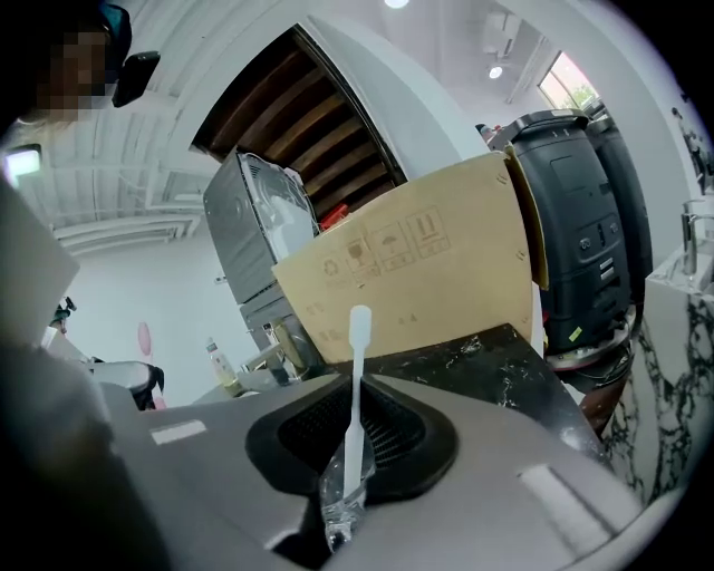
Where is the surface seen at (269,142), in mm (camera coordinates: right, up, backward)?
(-846, 1411, -1210)

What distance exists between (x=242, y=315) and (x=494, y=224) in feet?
4.04

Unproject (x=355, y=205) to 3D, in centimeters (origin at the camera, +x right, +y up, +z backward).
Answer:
(-2.5, 108.3, -207.5)

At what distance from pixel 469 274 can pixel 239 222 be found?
3.350ft

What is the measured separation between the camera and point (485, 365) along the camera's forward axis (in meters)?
0.20

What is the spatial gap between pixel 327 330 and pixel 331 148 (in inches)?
68.97

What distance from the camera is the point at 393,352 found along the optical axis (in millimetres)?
352

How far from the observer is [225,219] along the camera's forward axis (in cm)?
79.6

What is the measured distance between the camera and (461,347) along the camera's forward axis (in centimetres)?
26.6

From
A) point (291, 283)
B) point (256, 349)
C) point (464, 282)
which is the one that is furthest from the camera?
point (256, 349)

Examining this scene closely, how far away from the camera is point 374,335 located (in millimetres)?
349

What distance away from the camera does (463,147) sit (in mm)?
353

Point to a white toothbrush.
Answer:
(357, 389)

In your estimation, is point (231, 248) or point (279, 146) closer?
point (231, 248)

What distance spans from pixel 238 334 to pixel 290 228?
2.11 meters

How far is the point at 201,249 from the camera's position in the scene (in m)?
1.93

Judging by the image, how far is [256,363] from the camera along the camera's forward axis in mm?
324

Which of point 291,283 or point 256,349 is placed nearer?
point 291,283
